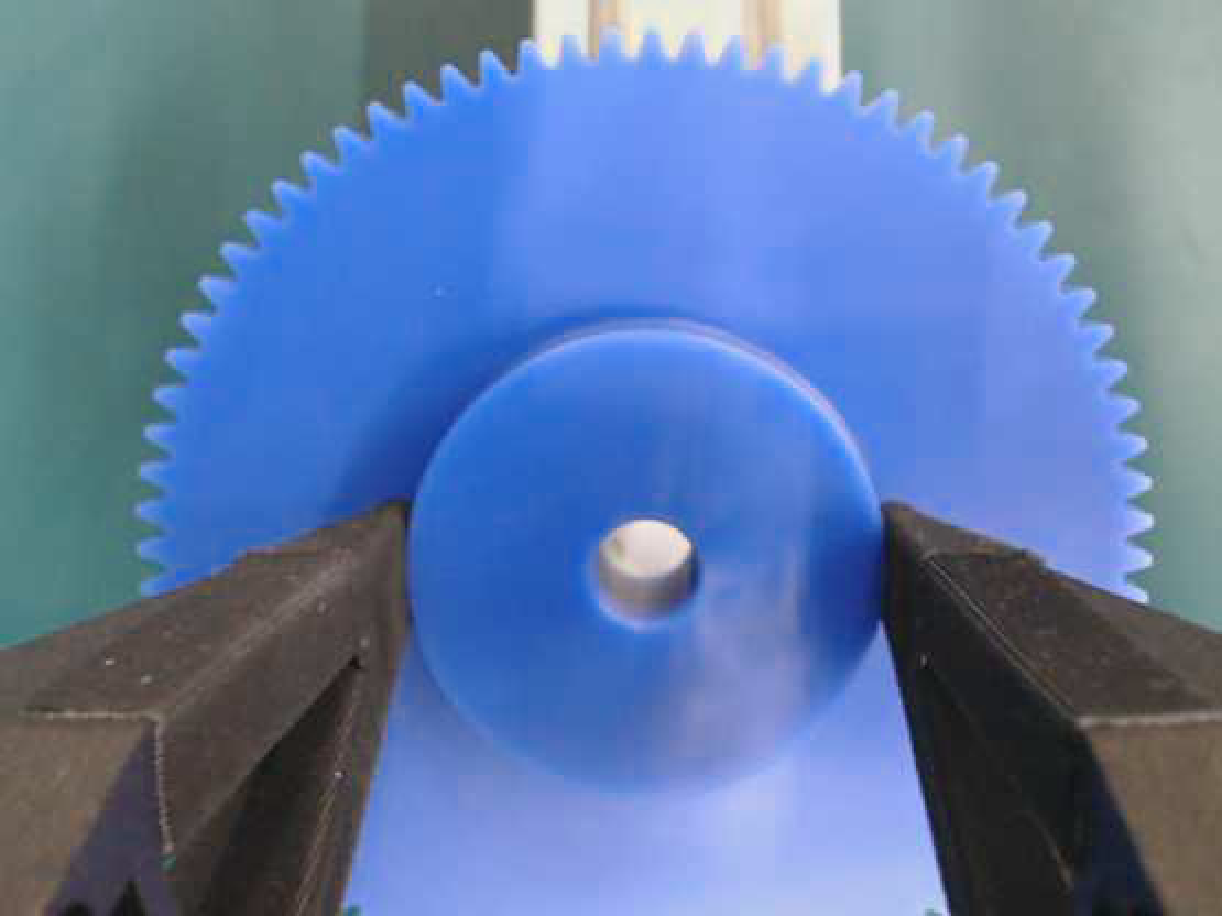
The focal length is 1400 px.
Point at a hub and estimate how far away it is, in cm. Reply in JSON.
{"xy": [663, 628], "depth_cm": 15.8}
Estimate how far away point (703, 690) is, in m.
0.16
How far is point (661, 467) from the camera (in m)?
0.16
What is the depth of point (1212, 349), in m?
0.24
